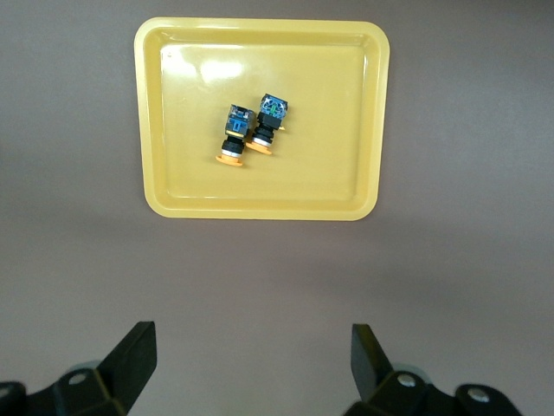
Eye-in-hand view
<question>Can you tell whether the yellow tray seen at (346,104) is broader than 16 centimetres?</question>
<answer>yes</answer>
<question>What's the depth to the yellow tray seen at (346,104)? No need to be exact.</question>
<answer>Its depth is about 48 centimetres.</answer>
